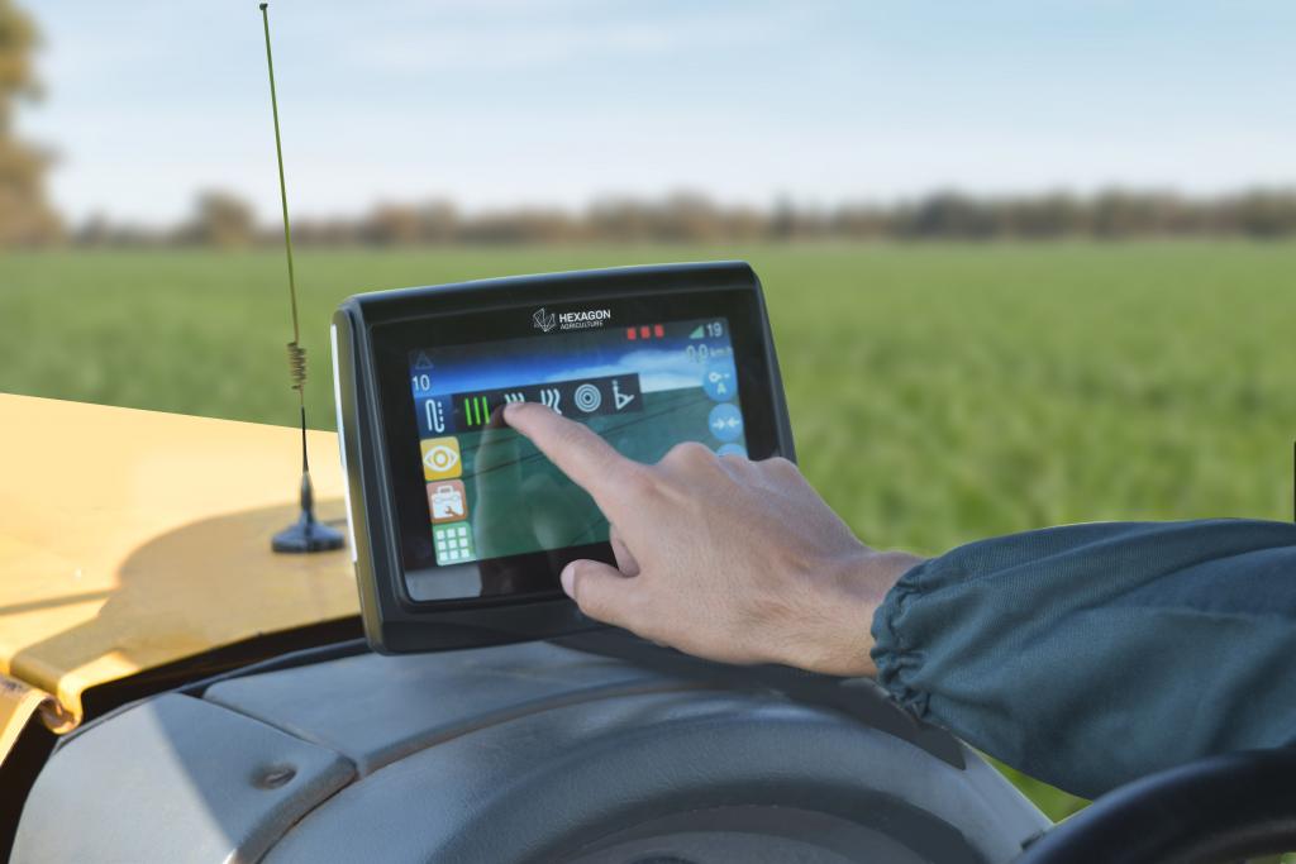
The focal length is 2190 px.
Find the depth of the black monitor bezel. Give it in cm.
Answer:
96.9 centimetres
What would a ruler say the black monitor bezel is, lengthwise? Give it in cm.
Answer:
21.1 centimetres
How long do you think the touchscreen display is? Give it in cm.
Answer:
14.9 centimetres
